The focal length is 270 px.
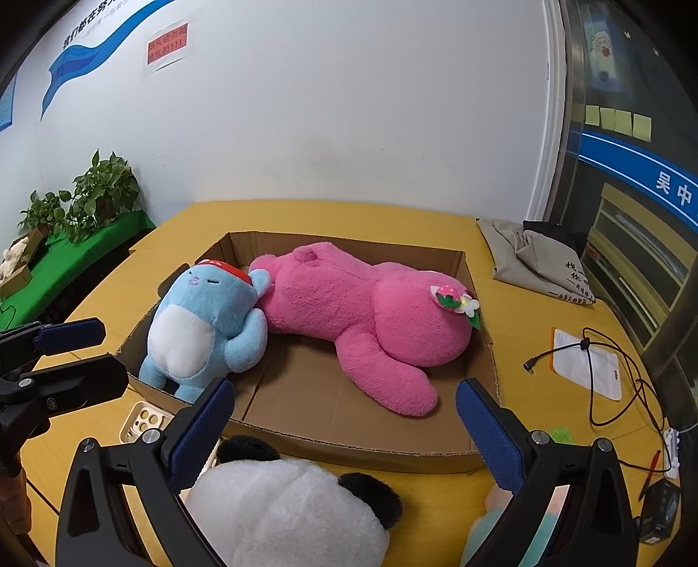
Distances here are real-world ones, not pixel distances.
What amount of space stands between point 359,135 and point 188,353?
75.9 cm

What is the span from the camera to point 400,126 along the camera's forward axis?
0.68m

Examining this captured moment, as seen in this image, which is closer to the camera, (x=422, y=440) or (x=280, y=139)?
(x=422, y=440)

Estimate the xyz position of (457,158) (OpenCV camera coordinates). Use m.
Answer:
(0.353, -0.437, 0.707)

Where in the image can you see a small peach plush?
[502,502]

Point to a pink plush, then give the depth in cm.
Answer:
[371,314], 29.9 cm

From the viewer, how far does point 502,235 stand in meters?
0.63

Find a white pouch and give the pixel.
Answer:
[585, 367]

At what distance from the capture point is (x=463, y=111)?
1.984 ft

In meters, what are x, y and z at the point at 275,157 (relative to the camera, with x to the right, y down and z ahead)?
(-0.230, -0.470, 0.788)

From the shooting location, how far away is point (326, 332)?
31.2 cm

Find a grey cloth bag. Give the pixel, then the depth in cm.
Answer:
(537, 257), 51.0 cm

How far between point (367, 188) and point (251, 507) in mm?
863

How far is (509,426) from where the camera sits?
0.231 ft

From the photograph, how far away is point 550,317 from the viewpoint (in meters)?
0.42

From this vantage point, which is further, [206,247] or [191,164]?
[191,164]

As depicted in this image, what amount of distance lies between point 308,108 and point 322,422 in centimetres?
83.0

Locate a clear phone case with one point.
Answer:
(144,423)

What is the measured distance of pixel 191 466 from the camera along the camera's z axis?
2.52 inches

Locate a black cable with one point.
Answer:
(611, 375)

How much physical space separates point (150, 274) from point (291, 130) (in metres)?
0.60

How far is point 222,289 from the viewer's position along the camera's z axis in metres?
0.28
